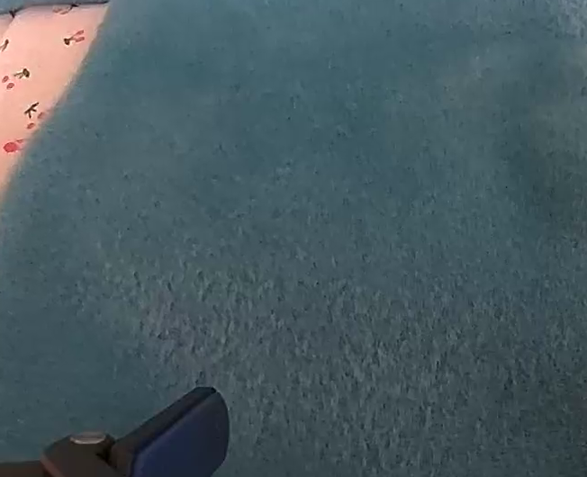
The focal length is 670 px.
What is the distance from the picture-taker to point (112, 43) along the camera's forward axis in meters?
0.251

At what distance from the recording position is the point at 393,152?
195 mm

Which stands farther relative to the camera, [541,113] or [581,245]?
[541,113]

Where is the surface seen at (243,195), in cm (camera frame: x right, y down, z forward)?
(-1.5, -1.2, 19.6)

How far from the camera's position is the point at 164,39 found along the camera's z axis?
0.816 ft

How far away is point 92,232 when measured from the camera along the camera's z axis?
0.643 feet

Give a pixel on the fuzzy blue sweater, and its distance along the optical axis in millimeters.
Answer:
[474,121], 196 millimeters

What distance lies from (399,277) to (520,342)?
35 millimetres

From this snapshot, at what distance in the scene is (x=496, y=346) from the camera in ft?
0.506

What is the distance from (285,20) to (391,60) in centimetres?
4.9

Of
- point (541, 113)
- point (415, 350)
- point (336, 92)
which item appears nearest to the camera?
point (415, 350)

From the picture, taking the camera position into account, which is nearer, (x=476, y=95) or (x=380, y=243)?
(x=380, y=243)

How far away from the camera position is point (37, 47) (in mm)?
288

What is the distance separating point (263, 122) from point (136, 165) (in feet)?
0.140

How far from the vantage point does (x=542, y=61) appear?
20.7 centimetres

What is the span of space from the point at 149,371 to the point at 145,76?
11.5cm

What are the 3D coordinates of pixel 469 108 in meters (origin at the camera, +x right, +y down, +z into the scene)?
(0.053, -0.040, 0.199)

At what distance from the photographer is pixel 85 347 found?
17.5 cm
